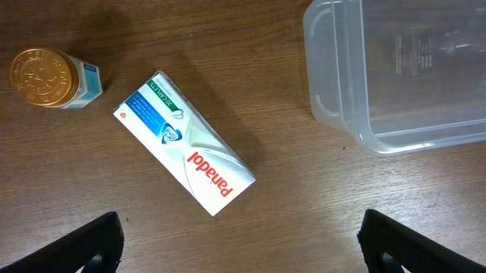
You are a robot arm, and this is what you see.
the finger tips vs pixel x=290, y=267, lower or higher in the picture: Higher
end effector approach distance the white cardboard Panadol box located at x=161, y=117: 11 cm
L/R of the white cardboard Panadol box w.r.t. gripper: Left
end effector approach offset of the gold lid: 9 cm
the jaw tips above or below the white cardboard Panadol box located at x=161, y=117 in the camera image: Below
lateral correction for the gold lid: Left
